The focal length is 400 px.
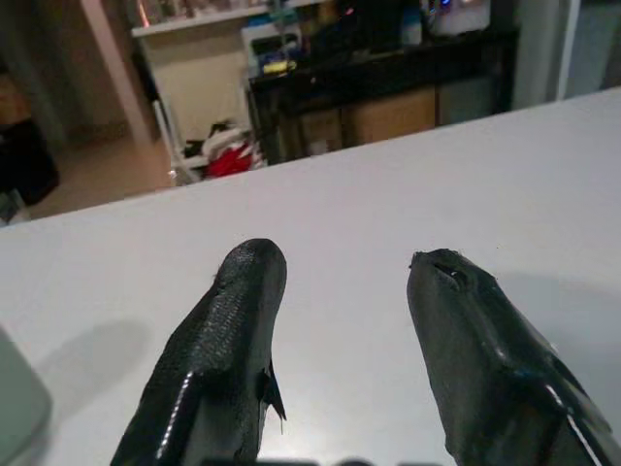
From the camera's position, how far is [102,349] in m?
0.33

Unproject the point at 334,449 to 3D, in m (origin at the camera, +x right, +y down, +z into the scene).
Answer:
(0.011, 0.125, 0.230)

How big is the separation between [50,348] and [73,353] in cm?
2.8

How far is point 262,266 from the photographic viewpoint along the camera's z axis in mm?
84

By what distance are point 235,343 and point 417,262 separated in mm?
53

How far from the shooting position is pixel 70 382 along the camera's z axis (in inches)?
12.02

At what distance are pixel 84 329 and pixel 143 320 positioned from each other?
0.180 ft

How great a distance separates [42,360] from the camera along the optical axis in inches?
13.09

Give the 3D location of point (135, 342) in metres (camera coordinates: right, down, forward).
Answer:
(-0.152, 0.092, 0.335)

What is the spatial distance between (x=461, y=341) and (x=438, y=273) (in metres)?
0.02

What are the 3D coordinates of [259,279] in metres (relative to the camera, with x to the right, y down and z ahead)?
(-0.011, 0.009, 0.080)

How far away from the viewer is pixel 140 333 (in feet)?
1.13

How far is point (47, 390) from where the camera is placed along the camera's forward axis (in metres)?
0.30

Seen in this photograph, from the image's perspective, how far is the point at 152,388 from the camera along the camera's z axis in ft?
0.20

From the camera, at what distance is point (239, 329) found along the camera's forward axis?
66mm

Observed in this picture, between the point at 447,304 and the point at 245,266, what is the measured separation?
42 millimetres

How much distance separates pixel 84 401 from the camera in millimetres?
288
